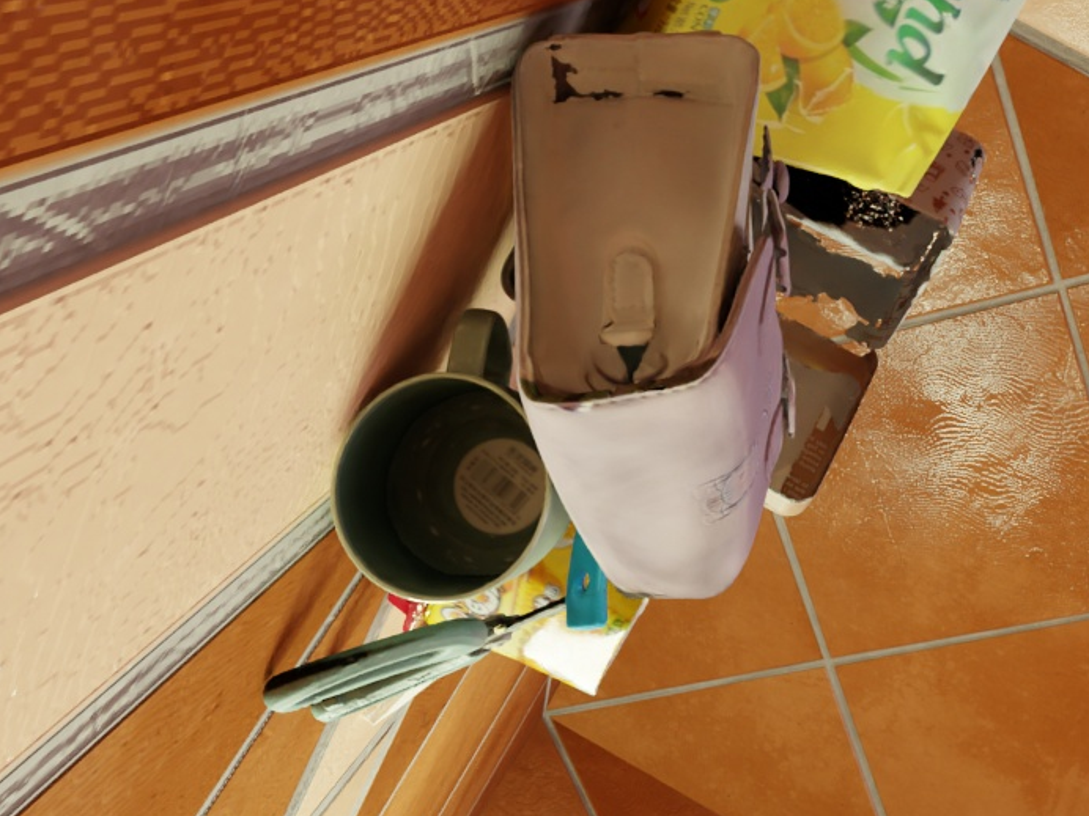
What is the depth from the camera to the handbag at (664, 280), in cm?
53.9
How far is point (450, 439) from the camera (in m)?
0.539
